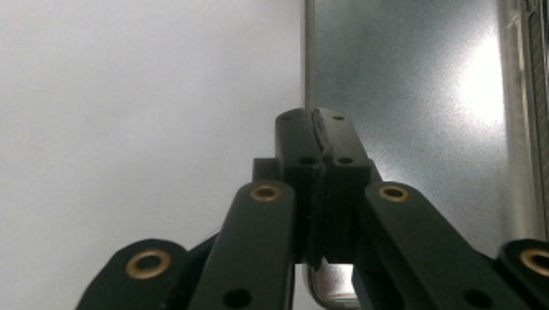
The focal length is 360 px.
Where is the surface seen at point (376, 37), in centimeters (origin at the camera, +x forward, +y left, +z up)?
(15.7, -4.5, 5.1)

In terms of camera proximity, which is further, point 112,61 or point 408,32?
point 112,61

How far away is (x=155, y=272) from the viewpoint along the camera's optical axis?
2.43 inches

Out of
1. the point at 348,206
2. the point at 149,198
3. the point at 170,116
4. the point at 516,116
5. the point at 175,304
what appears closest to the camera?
the point at 175,304

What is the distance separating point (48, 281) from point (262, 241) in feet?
0.571

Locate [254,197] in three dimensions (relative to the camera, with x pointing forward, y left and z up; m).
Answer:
(0.080, 0.004, -0.009)

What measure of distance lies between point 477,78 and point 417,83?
0.028 m

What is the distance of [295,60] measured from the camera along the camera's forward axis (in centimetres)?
30.7

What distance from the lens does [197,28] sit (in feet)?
1.047

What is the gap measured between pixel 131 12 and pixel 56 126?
135 mm

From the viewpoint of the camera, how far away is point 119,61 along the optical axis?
287 mm

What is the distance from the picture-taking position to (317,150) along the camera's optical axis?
9.4 cm

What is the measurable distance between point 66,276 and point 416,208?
0.614ft

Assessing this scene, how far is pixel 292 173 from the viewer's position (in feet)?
0.285

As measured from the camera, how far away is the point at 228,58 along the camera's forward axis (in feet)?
0.982

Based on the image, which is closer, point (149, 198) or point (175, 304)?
point (175, 304)

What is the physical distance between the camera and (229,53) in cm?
30.3

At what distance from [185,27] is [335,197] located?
0.278 m

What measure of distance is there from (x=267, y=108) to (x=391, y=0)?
12.5 cm

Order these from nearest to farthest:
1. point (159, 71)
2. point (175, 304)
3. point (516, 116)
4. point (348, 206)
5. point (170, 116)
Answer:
1. point (175, 304)
2. point (348, 206)
3. point (516, 116)
4. point (170, 116)
5. point (159, 71)

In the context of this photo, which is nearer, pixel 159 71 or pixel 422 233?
pixel 422 233

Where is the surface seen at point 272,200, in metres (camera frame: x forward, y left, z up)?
(0.078, 0.000, -0.010)

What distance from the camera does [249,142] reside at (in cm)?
24.9
